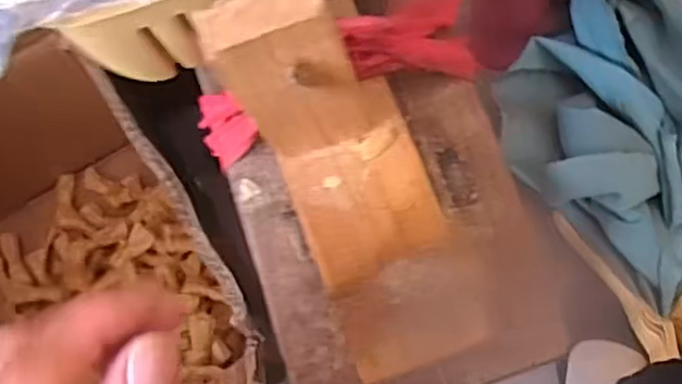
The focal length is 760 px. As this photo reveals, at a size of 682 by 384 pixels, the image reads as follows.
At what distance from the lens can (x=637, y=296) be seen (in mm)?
613

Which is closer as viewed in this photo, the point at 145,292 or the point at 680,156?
the point at 145,292

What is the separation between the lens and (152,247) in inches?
26.23

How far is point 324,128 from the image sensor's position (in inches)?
12.97

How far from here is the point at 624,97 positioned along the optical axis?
2.134ft

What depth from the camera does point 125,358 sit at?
8.33 inches

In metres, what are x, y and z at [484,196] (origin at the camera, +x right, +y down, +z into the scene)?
(0.068, 0.002, 0.352)

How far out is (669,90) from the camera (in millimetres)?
645

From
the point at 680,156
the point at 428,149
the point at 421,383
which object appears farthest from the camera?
the point at 680,156

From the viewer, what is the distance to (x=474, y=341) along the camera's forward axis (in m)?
0.317

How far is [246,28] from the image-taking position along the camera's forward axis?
254 mm

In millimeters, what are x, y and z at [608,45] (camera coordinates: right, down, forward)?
(233, -126, 648)

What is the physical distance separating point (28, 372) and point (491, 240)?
21.1cm

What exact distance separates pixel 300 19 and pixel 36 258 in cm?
55.3

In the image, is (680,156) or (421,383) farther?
(680,156)

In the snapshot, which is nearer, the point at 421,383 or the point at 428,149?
the point at 421,383

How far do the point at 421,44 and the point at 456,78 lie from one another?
0.024 meters

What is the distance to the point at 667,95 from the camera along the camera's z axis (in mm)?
647

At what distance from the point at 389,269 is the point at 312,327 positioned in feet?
0.171

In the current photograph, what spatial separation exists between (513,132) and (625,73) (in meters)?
0.114

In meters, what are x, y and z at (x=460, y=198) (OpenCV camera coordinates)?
(0.057, 0.003, 0.352)

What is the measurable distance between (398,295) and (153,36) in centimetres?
14.2

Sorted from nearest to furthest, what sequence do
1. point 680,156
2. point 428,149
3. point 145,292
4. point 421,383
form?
point 145,292 → point 421,383 → point 428,149 → point 680,156
